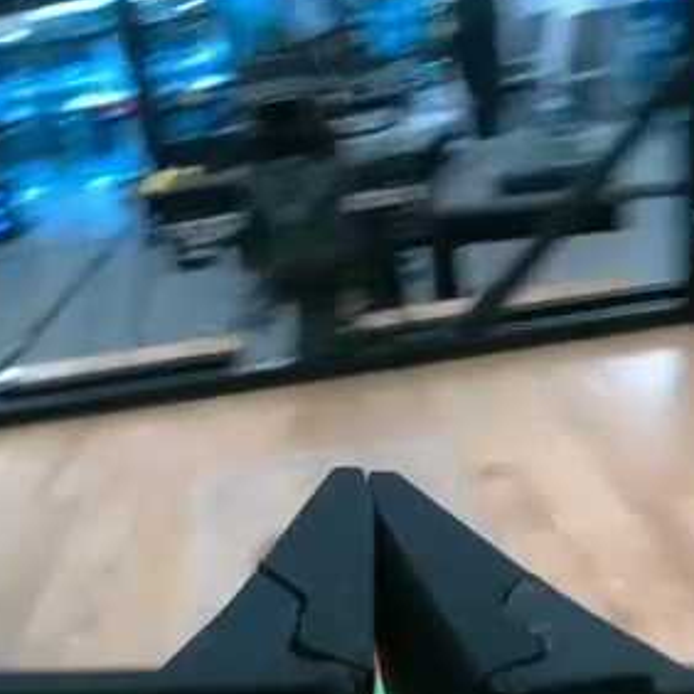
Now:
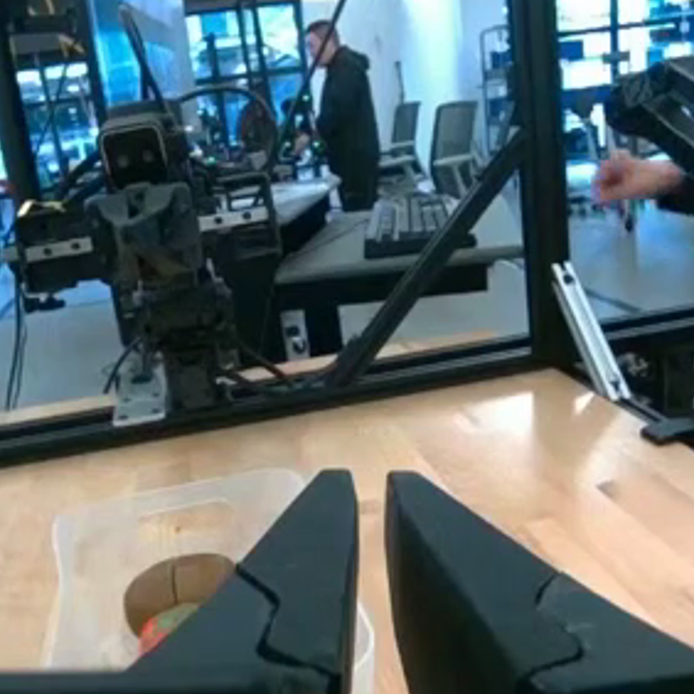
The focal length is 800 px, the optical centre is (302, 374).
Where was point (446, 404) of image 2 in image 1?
[585, 360]
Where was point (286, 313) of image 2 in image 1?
[410, 250]
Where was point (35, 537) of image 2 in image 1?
[169, 484]
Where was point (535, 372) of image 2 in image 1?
[683, 327]
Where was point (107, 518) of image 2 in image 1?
[237, 468]
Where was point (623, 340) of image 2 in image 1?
out of view
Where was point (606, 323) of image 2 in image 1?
out of view
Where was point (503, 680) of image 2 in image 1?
on the gripper
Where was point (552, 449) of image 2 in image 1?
out of view
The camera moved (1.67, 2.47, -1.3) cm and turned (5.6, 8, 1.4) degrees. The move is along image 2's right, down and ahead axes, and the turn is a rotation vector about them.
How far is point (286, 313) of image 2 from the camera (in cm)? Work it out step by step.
In image 1: (410, 250)
Lens distortion: small
With the camera's turn undone = (410, 250) rotated by (-5.6, -8, -1.4) degrees = (295, 329)
Parallax in y = 329 - 313 = 16 px
Pixels from centre = 329 - 374 = -45 px
Depth = (focal length · move down - pixels from centre · move ahead) / parallax = (800 · 2.47 - (-45) · (-1.3)) / 16 = (1976 - 58.5) / 16 = 1917.5 / 16 = 119.8 cm
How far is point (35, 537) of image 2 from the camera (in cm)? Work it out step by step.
In image 1: (169, 484)
Lens distortion: small
With the camera's turn undone = (169, 484) rotated by (-5.6, -8, -1.4) degrees = (51, 575)
Parallax in y = 575 - 537 = 38 px
Pixels from centre = 575 - 374 = 201 px
Depth = (focal length · move down - pixels from centre · move ahead) / parallax = (800 · 2.47 - 201 · (-1.3)) / 38 = (1976 - (-261.3)) / 38 = 2237.3 / 38 = 58.9 cm
